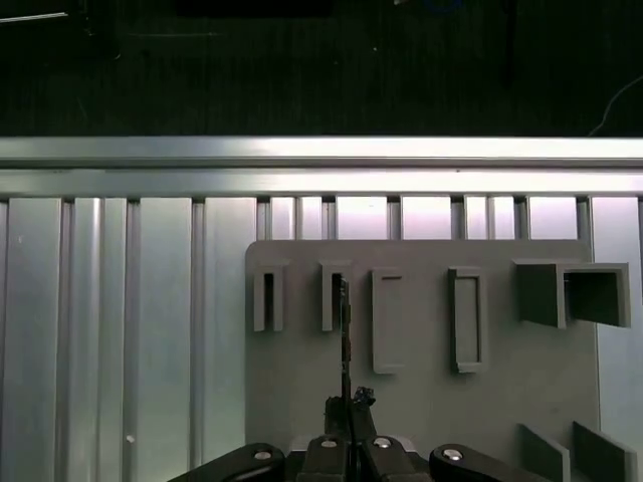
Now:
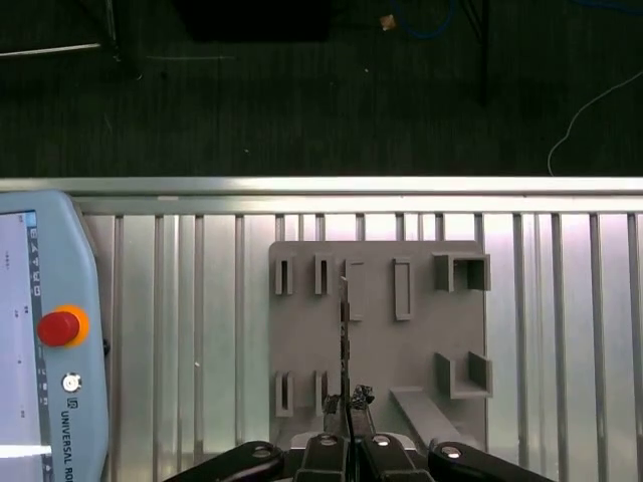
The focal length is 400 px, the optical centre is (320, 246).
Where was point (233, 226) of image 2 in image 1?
[188, 216]
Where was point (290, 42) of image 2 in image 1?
[289, 17]
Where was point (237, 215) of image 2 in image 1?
[195, 198]
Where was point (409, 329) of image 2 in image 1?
[476, 388]
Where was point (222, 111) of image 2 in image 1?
[211, 95]
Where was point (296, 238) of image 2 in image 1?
[291, 235]
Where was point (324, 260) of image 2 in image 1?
[336, 273]
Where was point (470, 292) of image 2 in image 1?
[576, 326]
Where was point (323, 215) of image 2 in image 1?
[333, 198]
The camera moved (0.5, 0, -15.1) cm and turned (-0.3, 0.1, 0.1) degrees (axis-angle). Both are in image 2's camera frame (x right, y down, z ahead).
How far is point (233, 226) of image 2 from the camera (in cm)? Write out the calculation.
Same point in image 1: (188, 216)
Lens distortion: small
With the camera's turn undone = (188, 216) rotated by (0.3, -0.1, -0.1) degrees = (187, 214)
Disparity in x = 187 − 233 = -46 px
Pixels from centre = 187 − 320 = -133 px
Depth = (focal length × move right − pixels from centre × move ahead) / disparity = (400 × 0.5 − (-133) × (-15.1)) / (-46) = (200 − 2008.3) / (-46) = -1808.3 / (-46) = 39.3 cm
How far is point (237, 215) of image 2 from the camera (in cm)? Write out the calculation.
Same point in image 1: (195, 198)
Lens distortion: small
With the camera's turn undone = (195, 198) rotated by (0.3, -0.1, -0.1) degrees = (194, 196)
Disparity in x = 194 − 237 = -43 px
Pixels from centre = 194 − 320 = -126 px
Depth = (focal length × move right − pixels from centre × move ahead) / disparity = (400 × 0.5 − (-126) × (-15.1)) / (-43) = (200 − 1902.6) / (-43) = -1702.6 / (-43) = 39.6 cm
